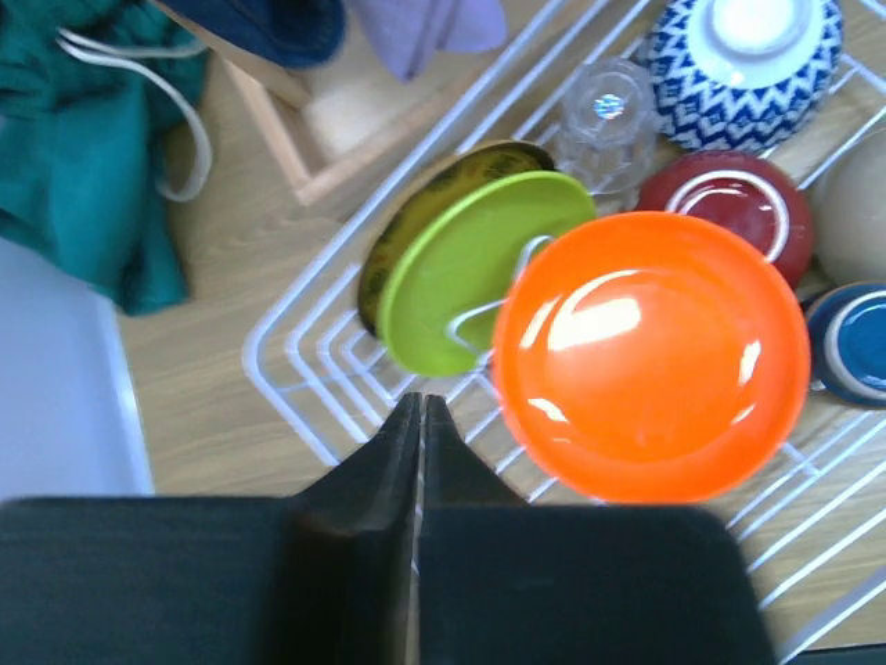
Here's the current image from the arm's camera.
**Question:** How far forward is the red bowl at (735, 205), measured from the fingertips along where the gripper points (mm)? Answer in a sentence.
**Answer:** To be level with the red bowl at (735, 205), the gripper must still advance 152 millimeters.

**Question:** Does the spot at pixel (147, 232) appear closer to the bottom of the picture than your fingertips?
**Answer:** No.

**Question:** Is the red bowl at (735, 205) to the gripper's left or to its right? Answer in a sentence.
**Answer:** With the gripper as reference, the red bowl at (735, 205) sits to the right.

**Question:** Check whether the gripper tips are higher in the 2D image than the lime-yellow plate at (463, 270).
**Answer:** No.

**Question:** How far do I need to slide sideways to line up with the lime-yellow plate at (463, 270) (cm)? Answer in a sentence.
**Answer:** With respect to the gripper tips, the lateral displacement of the lime-yellow plate at (463, 270) is 1.6 centimeters right.

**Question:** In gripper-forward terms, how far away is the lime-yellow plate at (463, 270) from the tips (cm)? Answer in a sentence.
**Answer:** The forward distance from the fingertips along the gripper's axis to the lime-yellow plate at (463, 270) is 15.3 centimeters.

